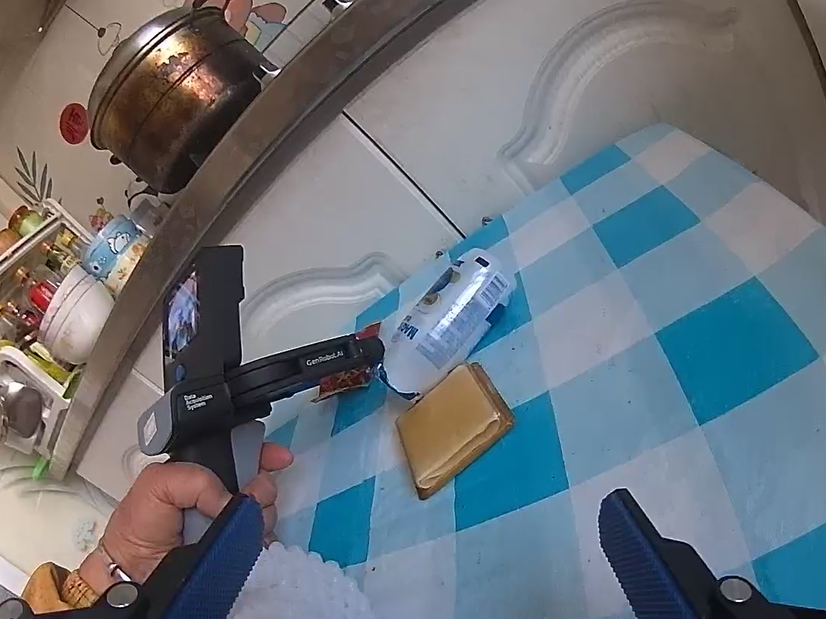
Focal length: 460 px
Width-wise, the gold square packet comes in at 5.9 cm.
The estimated depth of the gold square packet from the camera is 23.0 cm.
